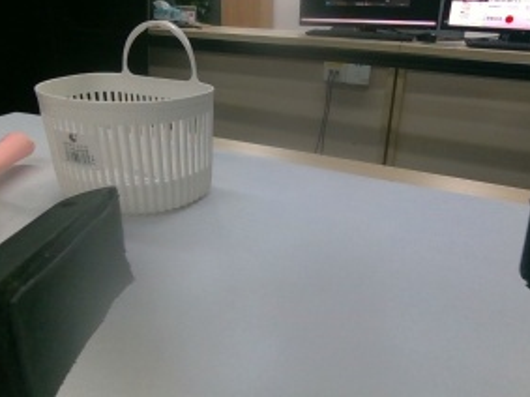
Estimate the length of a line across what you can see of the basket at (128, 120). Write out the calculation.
Actual size ≈ 13.9 cm
Edge pixels: (50, 142), (211, 102)
Size in pixels = sqrt((211 - 50)^2 + (142 - 102)^2) = 166 px
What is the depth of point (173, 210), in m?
0.36
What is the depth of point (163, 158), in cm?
33.4
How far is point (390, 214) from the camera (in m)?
0.37
